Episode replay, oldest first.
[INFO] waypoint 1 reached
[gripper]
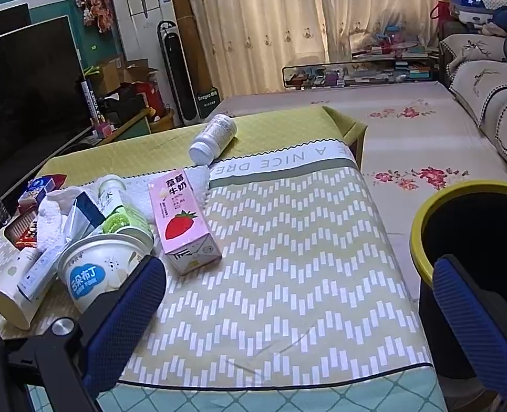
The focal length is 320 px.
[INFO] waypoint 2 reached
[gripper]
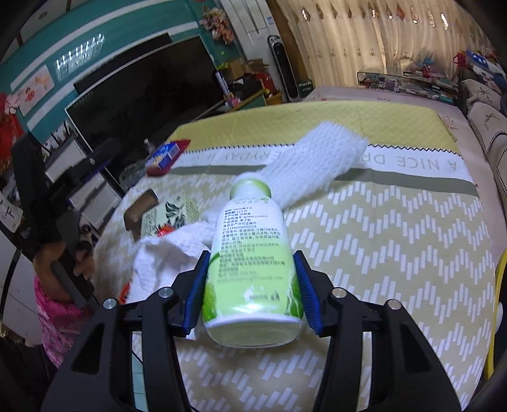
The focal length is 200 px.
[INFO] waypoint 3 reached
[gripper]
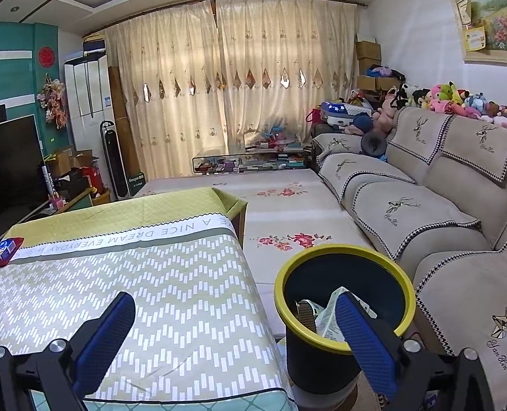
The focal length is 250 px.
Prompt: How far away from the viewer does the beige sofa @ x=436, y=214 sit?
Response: Approx. 900 millimetres

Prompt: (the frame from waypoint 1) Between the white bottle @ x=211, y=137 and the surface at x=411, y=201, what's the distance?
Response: Approx. 896 millimetres

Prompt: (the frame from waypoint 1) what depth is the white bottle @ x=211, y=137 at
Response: Approx. 482 millimetres

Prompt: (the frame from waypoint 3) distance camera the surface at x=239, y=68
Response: Approx. 2517 millimetres

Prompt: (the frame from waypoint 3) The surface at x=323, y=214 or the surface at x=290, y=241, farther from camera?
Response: The surface at x=323, y=214

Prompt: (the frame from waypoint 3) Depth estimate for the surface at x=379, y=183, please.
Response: Approx. 1331 millimetres

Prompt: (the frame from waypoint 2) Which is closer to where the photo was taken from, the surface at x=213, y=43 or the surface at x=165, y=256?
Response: The surface at x=165, y=256

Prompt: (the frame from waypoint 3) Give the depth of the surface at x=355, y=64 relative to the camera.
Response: Approx. 2407 millimetres

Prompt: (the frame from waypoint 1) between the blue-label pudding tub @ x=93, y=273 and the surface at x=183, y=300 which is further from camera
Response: The surface at x=183, y=300

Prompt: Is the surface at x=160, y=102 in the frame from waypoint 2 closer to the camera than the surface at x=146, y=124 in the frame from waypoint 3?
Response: Yes

